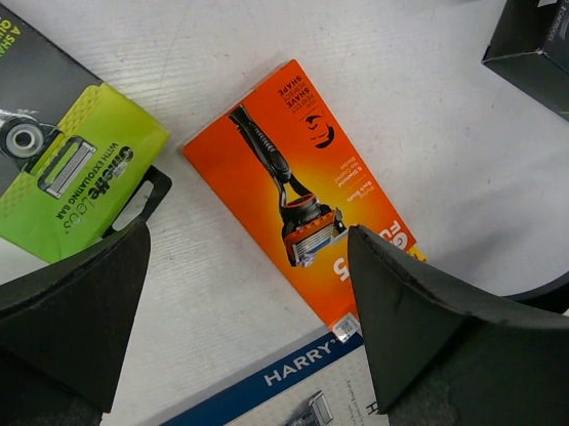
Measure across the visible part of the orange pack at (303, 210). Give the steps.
Physical size ≈ 9.8 cm
Edges: (260, 246), (363, 162)
Apparent size = √((363 − 260)² + (246 − 162)²) = 133 px
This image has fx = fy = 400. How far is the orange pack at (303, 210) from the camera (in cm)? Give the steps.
Depth = focal length × physical size ÷ apparent size = 400 × 9.8 ÷ 133 = 29.5 cm
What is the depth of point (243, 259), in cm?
30.9
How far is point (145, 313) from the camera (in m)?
0.29
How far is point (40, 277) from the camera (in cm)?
9.2
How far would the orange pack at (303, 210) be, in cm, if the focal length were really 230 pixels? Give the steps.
Depth = focal length × physical size ÷ apparent size = 230 × 9.8 ÷ 133 = 16.9 cm
